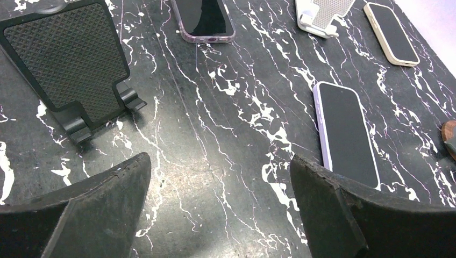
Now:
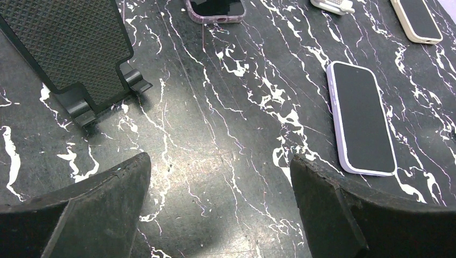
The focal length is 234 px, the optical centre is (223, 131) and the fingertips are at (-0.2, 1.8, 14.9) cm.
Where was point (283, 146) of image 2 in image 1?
[272, 163]
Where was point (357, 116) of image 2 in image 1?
[342, 133]
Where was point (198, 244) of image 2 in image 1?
out of view
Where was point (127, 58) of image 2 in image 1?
[123, 78]
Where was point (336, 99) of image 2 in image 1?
[322, 117]
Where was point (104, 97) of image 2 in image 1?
[100, 114]
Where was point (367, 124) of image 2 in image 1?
[351, 141]
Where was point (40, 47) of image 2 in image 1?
[42, 69]
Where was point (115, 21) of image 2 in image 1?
[113, 45]
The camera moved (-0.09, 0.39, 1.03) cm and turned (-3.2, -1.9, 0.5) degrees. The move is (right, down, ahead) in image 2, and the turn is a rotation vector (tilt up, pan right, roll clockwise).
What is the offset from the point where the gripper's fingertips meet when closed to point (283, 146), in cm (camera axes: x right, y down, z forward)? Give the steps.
In image 1: (272, 163)
Lens distortion: small
Without the rotation = (272, 163) rotated by (3.2, 1.9, -0.5) degrees = (280, 150)
Disparity in y = 150 − 146 = 4 px, too small to triangulate
Estimated depth ≈ 25.6 cm
Right of the camera = (x − centre x) × depth / focal length = (283 − 223) × 25.6 / 234 = 6.6 cm
Down from the camera = (y − centre y) × depth / focal length = (146 − 131) × 25.6 / 234 = 1.6 cm
Offset = (right, down, depth) − fingertips = (6.6, 1.6, 25.6) − (-0.2, 1.8, 14.9) = (6.8, -0.2, 10.7) cm
Between the fingers? no
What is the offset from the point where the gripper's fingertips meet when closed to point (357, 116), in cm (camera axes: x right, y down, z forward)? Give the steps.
In image 1: (342, 133)
Lens distortion: small
Without the rotation = (342, 133) rotated by (3.2, 1.9, -0.5) degrees = (352, 119)
Disparity in x = 352 − 357 = -5 px, too small to triangulate
Estimated depth ≈ 28.7 cm
Right of the camera ≈ 16.6 cm
Down from the camera ≈ -1.9 cm
Offset = (right, down, depth) − fingertips = (16.6, -1.9, 28.7) − (-0.2, 1.8, 14.9) = (16.8, -3.7, 13.8) cm
Between the fingers? no
